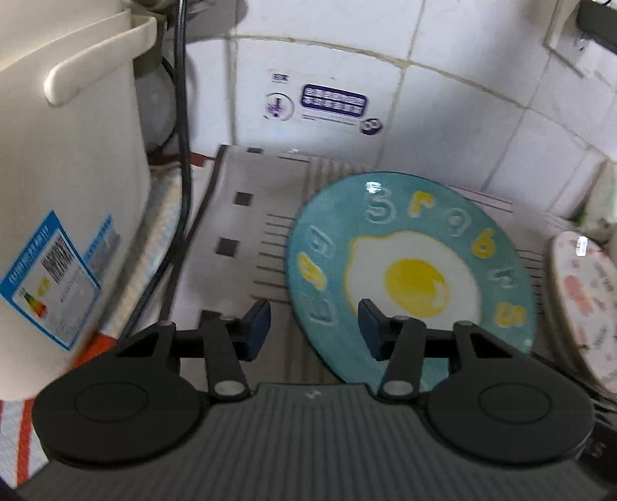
Question: Check the photo: how much farther is the surface at (340, 138) than the surface at (231, 375)? Tell me briefly.
Answer: Approximately 17.9 cm.

Question: Check the photo: how much farther is the surface at (374, 150) than the surface at (326, 440)? Tell me briefly.
Answer: Approximately 20.7 cm.

Question: From this vantage point, how far off is the surface at (361, 127)? Tell me briefly.
Answer: It's about 23.7 cm away.

Question: What is the depth value of the surface at (291, 181)? Tell me briefly.
Answer: The depth is 22.4 cm.

Question: From this vantage point, how far off is the surface at (458, 124)? Tell me briefly.
Answer: The camera is 22.7 cm from the surface at (458, 124).

Question: Using depth, how far is the surface at (374, 150) from the surface at (326, 440)? Tell me briefly.
Answer: About 24.6 cm.

